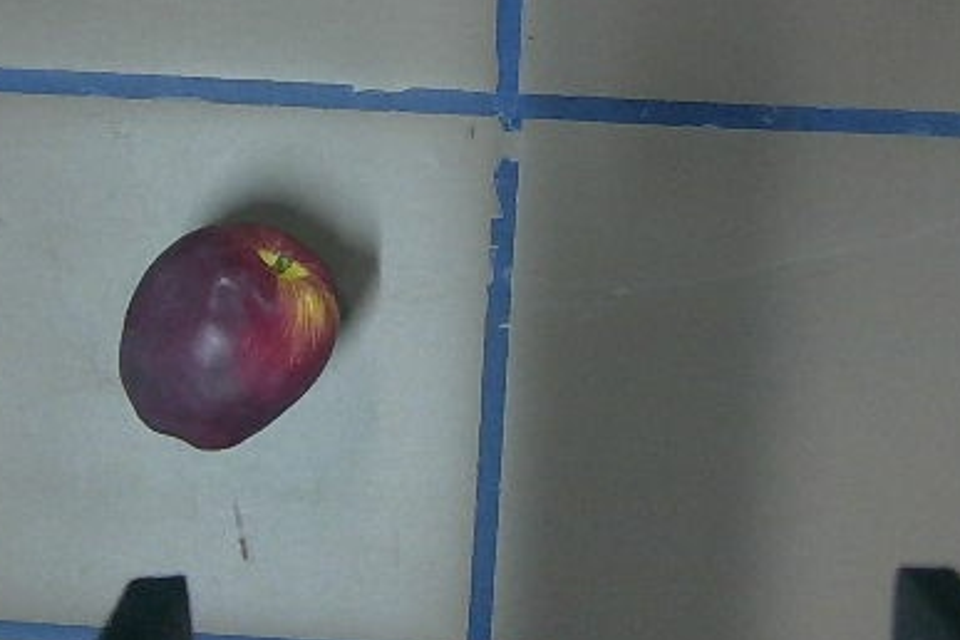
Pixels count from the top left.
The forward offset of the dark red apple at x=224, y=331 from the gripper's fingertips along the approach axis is 250 millimetres.
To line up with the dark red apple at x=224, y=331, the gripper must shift left.
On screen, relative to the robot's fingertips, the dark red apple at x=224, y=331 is higher.
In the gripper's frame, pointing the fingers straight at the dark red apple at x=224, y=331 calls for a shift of 94 millimetres left and 24 millimetres down.
